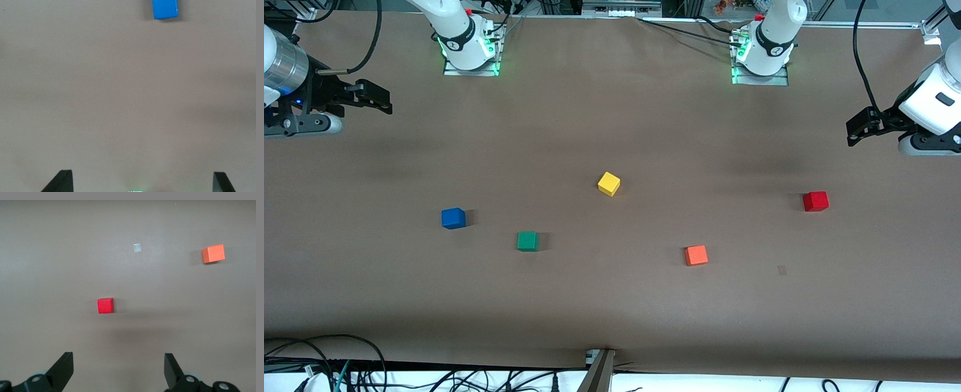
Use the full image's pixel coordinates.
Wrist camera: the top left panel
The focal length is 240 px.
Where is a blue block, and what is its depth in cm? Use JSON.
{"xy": [164, 5], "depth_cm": 48.4}
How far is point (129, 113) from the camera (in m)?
0.621
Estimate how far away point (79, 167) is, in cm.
68.3
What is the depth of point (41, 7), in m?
0.536
